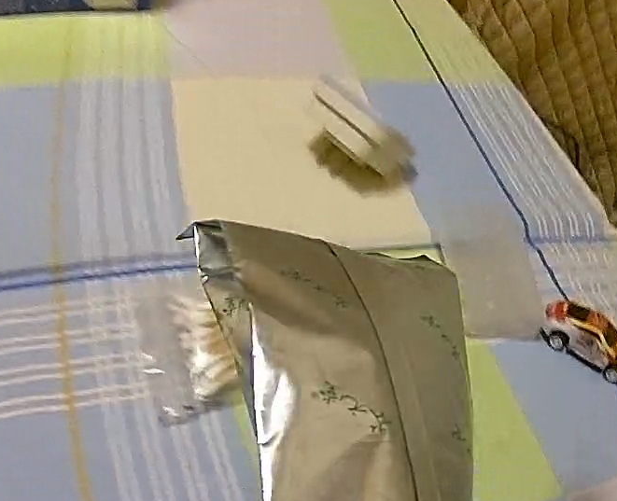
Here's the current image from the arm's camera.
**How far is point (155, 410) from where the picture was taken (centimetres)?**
31.2cm

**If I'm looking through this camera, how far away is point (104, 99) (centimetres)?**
45.6cm

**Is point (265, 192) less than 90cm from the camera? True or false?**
true

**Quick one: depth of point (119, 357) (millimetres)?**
328mm

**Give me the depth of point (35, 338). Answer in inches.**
12.7in

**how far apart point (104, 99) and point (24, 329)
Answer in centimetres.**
19.2cm

